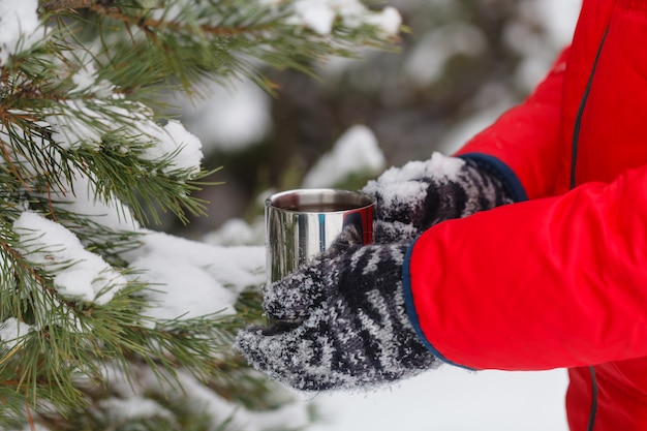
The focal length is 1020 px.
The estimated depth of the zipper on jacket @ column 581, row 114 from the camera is 901 mm.
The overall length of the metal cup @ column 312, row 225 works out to 93 mm.
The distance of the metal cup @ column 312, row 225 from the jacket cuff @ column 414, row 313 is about 104 mm.
